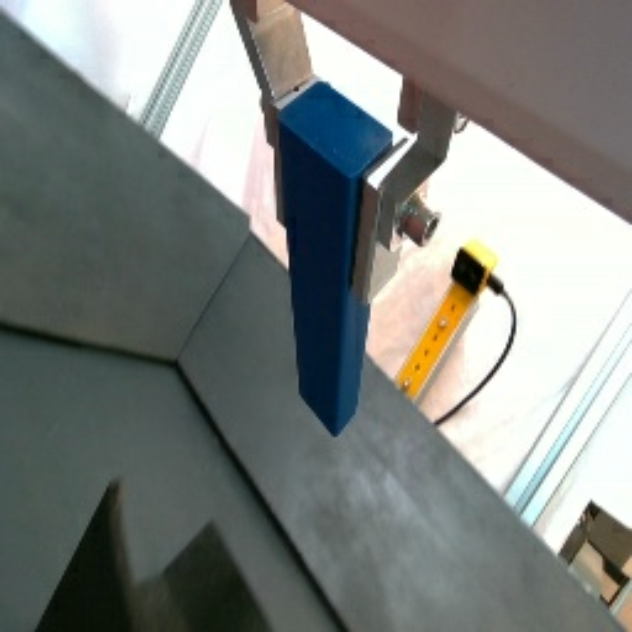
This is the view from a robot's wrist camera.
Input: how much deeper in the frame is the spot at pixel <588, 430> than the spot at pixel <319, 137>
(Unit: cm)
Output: ~32.3 cm
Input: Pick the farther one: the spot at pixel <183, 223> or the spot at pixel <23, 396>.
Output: The spot at pixel <183, 223>
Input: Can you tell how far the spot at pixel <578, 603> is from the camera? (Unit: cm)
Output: ~36.8 cm
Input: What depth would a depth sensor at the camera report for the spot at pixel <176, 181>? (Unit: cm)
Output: ~49.7 cm
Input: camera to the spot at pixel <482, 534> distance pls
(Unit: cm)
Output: ~39.5 cm
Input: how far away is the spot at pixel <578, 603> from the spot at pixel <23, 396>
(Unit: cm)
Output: ~50.7 cm
